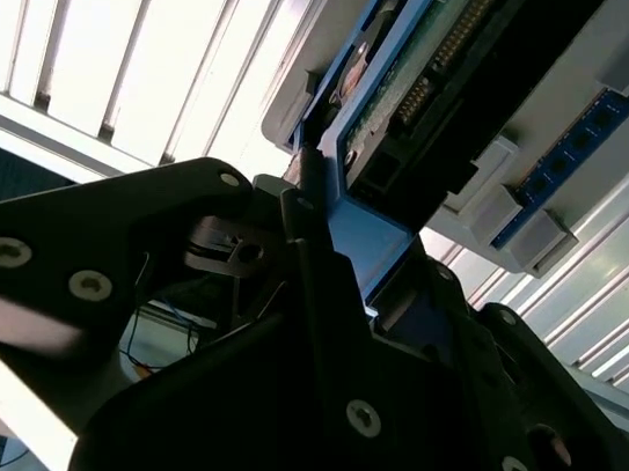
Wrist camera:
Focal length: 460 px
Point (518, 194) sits 28 centimetres from the camera.
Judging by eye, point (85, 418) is 7 centimetres from the camera.
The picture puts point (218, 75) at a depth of 26 centimetres.
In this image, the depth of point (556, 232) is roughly 28 centimetres.
